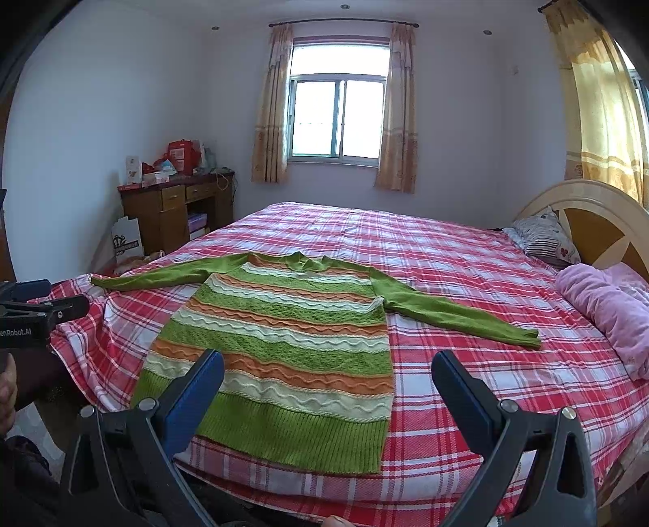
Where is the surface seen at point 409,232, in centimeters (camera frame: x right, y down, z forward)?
(39.1, -22.5, 113.3)

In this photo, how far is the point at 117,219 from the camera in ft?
4.887

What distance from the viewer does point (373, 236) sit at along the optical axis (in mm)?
997

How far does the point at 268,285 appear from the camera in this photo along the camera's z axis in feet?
1.833

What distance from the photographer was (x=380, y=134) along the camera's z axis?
2003 mm

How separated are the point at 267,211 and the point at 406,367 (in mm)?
1245

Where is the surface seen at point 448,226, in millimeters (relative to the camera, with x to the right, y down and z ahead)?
(728, -316, 1355)

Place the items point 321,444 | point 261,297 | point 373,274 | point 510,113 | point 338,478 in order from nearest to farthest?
point 338,478
point 321,444
point 261,297
point 373,274
point 510,113

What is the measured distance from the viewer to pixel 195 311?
440 mm

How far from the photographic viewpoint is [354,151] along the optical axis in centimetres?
220.0

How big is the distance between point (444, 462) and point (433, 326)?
28.4 cm

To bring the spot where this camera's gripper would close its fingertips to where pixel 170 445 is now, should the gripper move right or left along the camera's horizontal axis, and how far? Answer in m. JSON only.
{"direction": "left", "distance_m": 0.053}

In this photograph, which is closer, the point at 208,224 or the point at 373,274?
the point at 373,274

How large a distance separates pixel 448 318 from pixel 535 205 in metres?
1.575

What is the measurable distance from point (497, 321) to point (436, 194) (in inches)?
77.93

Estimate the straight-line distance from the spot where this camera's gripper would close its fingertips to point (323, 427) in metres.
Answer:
0.198

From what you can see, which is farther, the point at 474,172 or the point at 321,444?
the point at 474,172

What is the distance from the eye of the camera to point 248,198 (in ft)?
8.078

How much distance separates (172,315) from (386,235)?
86.1cm

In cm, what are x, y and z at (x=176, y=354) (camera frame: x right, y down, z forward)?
(-24.7, 12.4, 34.2)

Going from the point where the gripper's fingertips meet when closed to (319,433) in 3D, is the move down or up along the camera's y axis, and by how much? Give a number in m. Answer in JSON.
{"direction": "down", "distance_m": 0.148}

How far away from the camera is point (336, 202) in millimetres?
2346

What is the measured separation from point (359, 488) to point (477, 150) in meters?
2.599

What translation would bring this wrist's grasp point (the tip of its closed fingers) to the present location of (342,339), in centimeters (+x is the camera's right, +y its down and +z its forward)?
(2.5, 6.2, 27.0)

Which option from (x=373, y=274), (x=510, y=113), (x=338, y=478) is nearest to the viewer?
(x=338, y=478)

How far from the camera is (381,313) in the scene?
1.516 feet
